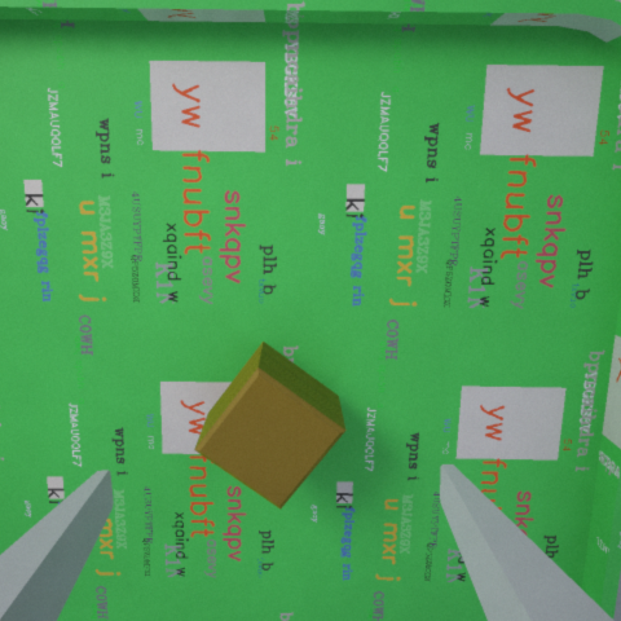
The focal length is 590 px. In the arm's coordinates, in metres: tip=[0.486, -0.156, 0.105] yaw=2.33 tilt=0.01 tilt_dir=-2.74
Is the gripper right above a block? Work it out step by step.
Block: pixel (272, 426)
Going straight down, the gripper lands at: (279, 417)
Error right in the picture ~ -0.002 m
Error up in the picture ~ -0.004 m
Picture right, in the arm's axes = (cos(yaw), sin(yaw)) = (cos(2.33), sin(2.33)) = (-0.688, 0.725)
Picture up, in the arm's axes = (-sin(yaw), cos(yaw)) = (-0.725, -0.688)
Move = error right * picture right + error up * picture up = -0.002 * (-0.688, 0.725) + (-0.004) * (-0.725, -0.688) = (0.004, 0.001) m
Goal = tip + move = (0.486, -0.156) + (0.004, 0.001) = (0.490, -0.155) m
Distance to move = sqrt(0.004**2 + 0.001**2) = 0.004 m
Lined up (within 0.02 m)? 0.004 < 0.02, so yes
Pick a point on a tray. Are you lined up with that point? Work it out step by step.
Tray: pixel (296, 225)
Going straight down, the gripper lands at: (279, 417)
Error right in the picture ~ 0.006 m
Error up in the picture ~ 0.053 m
Picture right, in the arm's axes = (cos(yaw), sin(yaw)) = (cos(2.33), sin(2.33)) = (-0.688, 0.725)
Picture up, in the arm's axes = (-sin(yaw), cos(yaw)) = (-0.725, -0.688)
Move = error right * picture right + error up * picture up = 0.006 * (-0.688, 0.725) + 0.053 * (-0.725, -0.688) = (-0.043, -0.032) m
Goal = tip + move = (0.486, -0.156) + (-0.043, -0.032) = (0.443, -0.188) m
Distance to move = sqrt((-0.043)**2 + (-0.032)**2) = 0.054 m
Lined up (within 0.02 m)? 0.054 >= 0.02, so no
